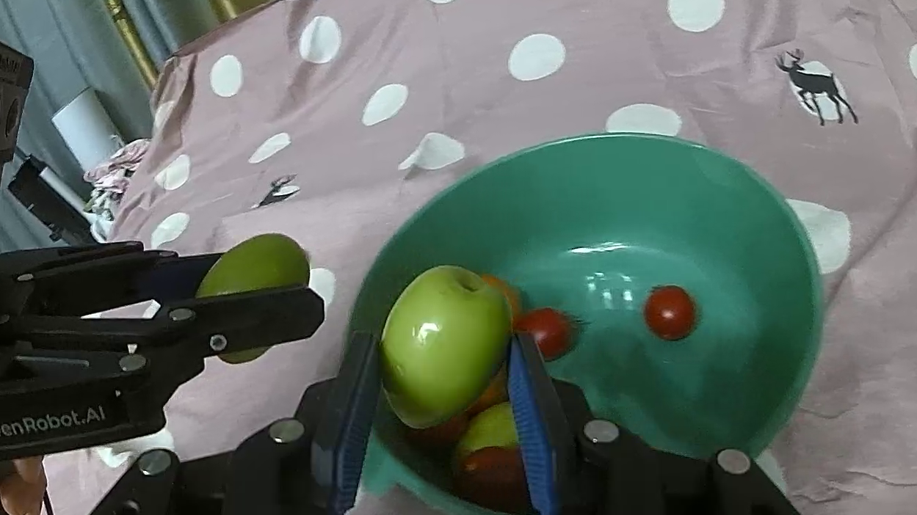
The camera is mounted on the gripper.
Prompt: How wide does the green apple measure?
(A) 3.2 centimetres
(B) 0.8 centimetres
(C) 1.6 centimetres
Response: A

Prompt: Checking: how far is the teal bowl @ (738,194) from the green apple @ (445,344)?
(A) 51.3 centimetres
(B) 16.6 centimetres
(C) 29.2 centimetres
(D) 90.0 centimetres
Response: B

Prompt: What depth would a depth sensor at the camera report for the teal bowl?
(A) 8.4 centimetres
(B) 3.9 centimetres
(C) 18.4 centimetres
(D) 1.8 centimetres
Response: C

